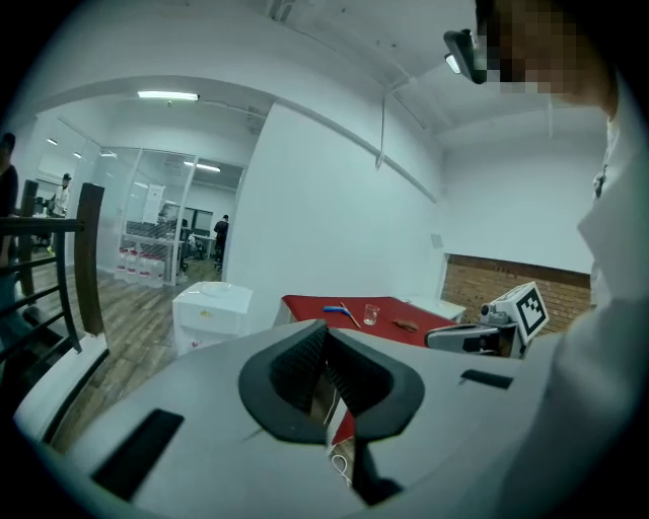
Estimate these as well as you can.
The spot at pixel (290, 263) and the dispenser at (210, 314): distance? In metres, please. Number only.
0.622

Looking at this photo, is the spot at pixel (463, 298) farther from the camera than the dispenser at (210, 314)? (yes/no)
Yes.

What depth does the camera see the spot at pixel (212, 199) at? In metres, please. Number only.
4.110

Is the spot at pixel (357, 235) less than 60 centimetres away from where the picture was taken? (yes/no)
No.

